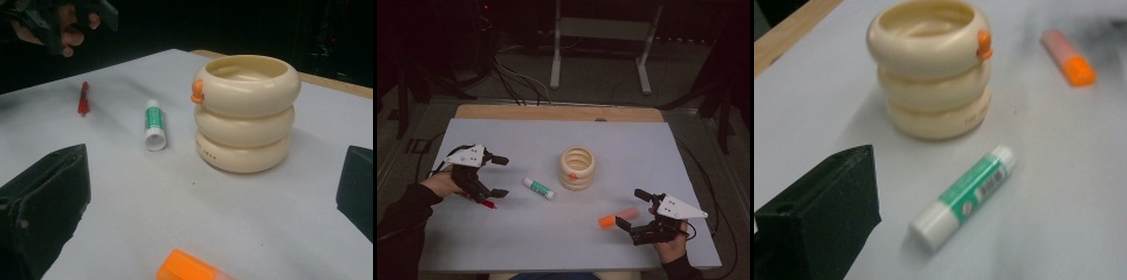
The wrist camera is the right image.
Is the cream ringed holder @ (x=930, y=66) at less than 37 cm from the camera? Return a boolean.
true
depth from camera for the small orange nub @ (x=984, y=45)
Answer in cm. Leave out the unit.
23.5
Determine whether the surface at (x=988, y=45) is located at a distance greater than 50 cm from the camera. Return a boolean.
false
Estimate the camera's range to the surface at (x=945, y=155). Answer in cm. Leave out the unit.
27.6
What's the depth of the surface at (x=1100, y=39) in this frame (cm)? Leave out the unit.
39.8
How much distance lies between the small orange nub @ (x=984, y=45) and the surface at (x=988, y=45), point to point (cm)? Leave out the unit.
0.5
